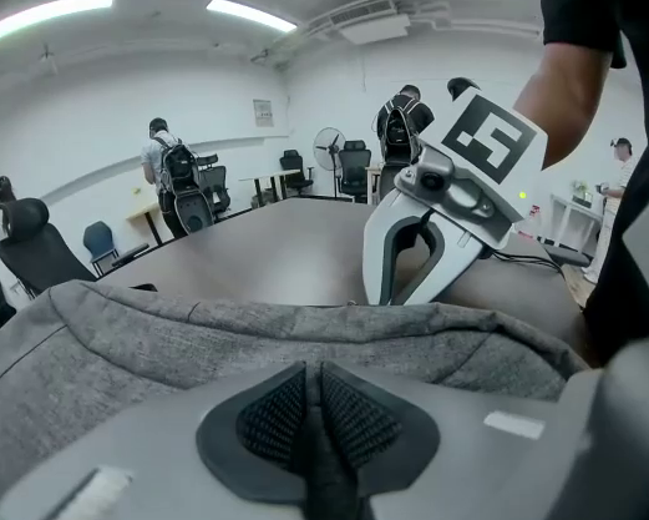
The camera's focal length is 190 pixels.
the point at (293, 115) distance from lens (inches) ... 135
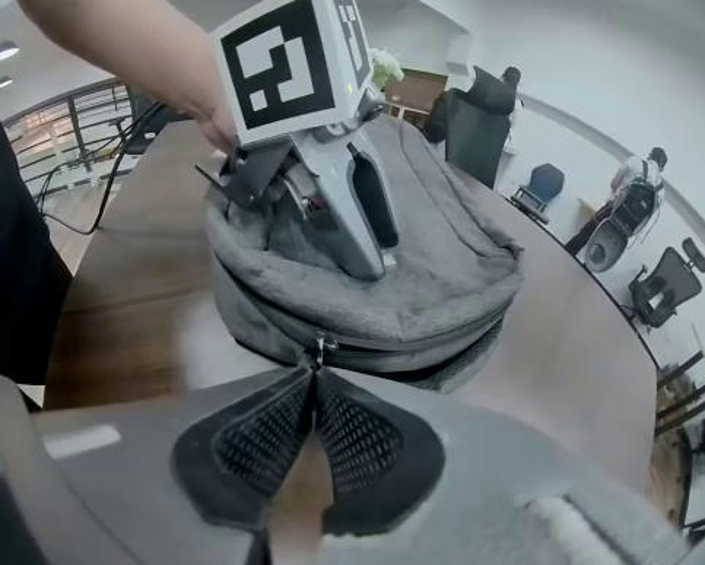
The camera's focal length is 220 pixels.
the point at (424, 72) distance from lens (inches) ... 104
